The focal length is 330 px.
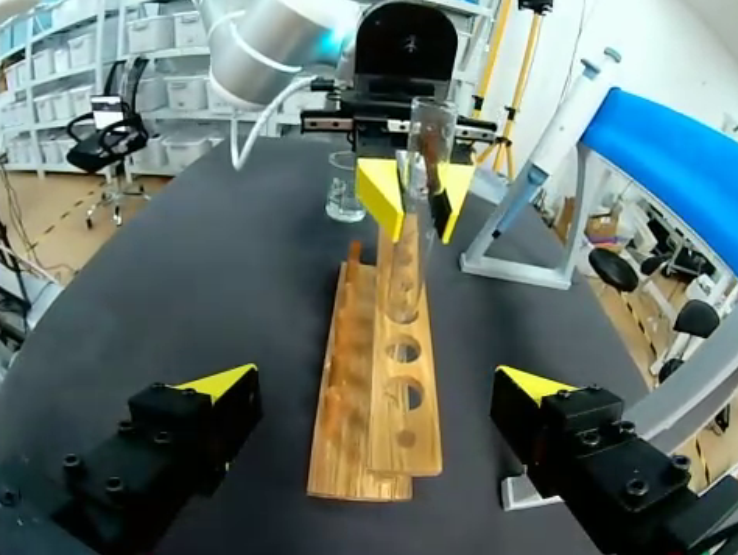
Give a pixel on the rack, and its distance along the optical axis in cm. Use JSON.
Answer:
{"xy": [372, 406], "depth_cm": 15.7}

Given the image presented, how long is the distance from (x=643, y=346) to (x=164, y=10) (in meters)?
3.949

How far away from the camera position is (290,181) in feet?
1.741

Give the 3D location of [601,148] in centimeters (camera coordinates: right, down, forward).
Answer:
(19.7, -10.6, 21.1)

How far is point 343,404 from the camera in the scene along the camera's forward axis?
0.230m

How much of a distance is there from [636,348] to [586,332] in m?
1.666

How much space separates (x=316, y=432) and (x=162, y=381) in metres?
0.136

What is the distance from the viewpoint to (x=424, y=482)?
0.199m

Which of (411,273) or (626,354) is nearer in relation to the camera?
(411,273)

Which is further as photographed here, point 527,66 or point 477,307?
point 527,66

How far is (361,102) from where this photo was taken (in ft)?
0.639

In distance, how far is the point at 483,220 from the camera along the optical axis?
51.8cm

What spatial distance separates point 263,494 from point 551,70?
267.8 centimetres

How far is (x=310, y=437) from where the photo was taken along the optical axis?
8.58 inches

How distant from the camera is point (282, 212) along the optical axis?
1.469 ft

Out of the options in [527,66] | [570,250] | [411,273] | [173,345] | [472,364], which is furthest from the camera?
[527,66]

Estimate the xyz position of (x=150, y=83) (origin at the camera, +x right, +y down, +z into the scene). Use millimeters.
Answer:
(-1424, -1204, 1483)

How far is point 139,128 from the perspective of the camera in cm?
136.8
